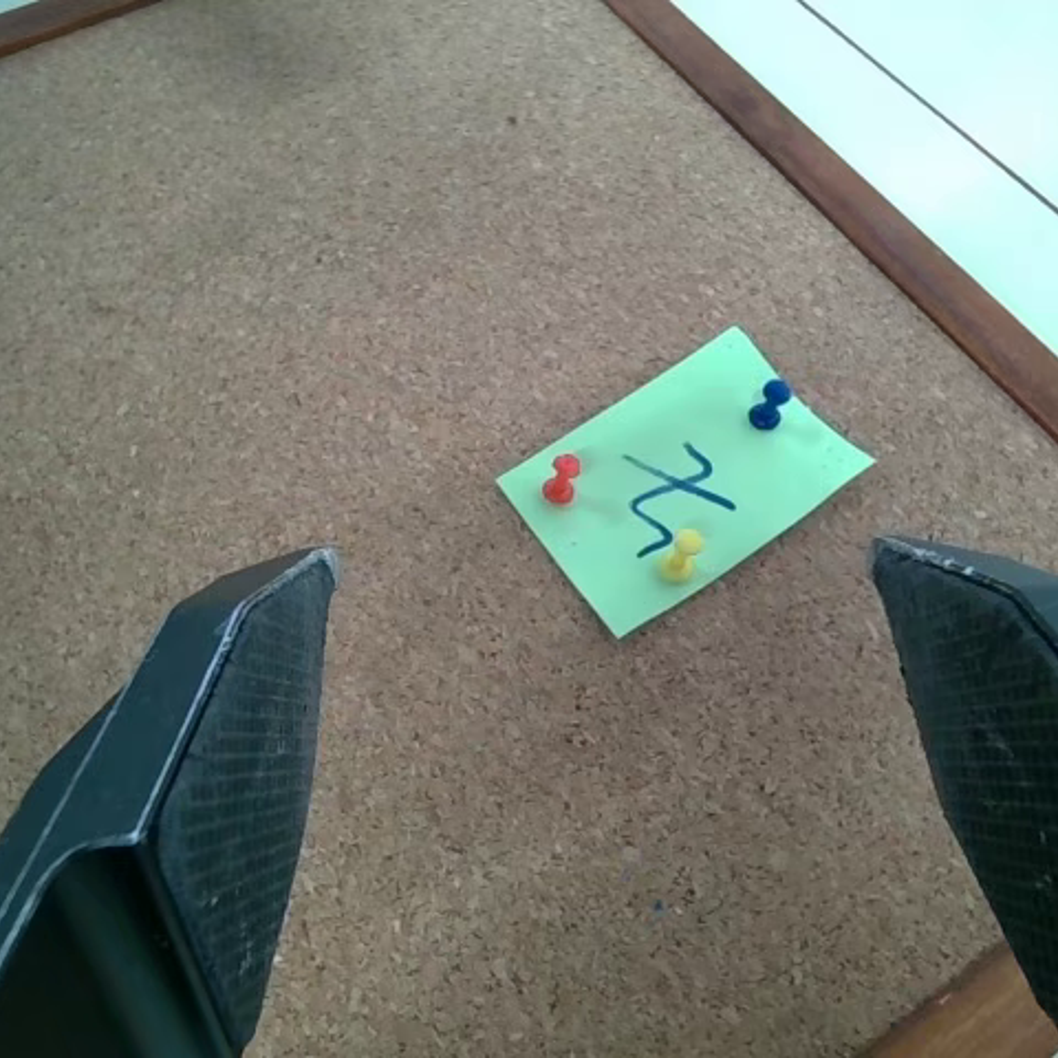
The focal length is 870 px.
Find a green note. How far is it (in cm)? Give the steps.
Pixel: (746, 483)
Opposite edges: (633, 394), (743, 559)
Size in the image = √((743 − 633)² + (559 − 394)²) = 198 px
True size ≈ 5.0 cm
Distance from the camera = focal length × true size / size in the image = 870 × 5.0 / 198 = 22.0 cm
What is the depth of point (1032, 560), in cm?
19.9
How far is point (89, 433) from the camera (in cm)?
21.7
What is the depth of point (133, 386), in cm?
22.3
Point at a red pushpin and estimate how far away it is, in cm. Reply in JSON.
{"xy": [560, 490], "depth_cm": 20.4}
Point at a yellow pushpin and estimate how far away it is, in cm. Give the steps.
Pixel: (677, 567)
Opposite edges: (669, 581), (694, 531)
Size in the image = √((694 − 669)² + (581 − 531)²) = 56 px
True size ≈ 1.3 cm
Distance from the camera = focal length × true size / size in the image = 870 × 1.3 / 56 = 20.2 cm
